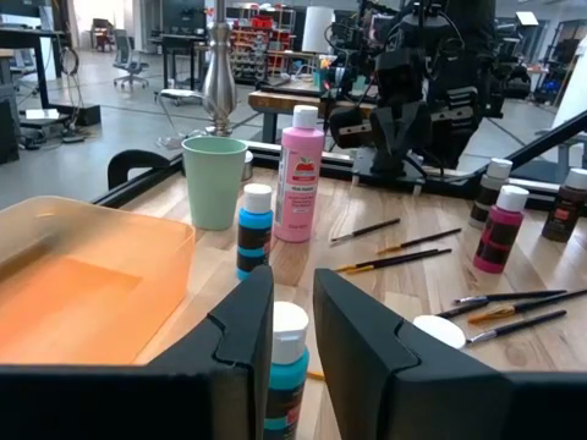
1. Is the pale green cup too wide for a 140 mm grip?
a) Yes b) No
b) No
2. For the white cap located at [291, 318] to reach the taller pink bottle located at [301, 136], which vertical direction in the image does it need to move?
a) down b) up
b) up
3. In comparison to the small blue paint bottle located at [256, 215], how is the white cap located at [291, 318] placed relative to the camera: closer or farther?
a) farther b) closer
b) closer
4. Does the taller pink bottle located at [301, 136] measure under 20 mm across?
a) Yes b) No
b) No
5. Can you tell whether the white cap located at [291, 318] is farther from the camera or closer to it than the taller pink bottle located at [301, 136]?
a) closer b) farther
a) closer
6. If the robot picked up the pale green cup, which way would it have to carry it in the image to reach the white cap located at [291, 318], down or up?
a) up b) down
b) down
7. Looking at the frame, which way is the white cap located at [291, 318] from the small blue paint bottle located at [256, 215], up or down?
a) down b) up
a) down
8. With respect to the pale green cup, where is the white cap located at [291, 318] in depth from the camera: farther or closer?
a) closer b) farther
a) closer
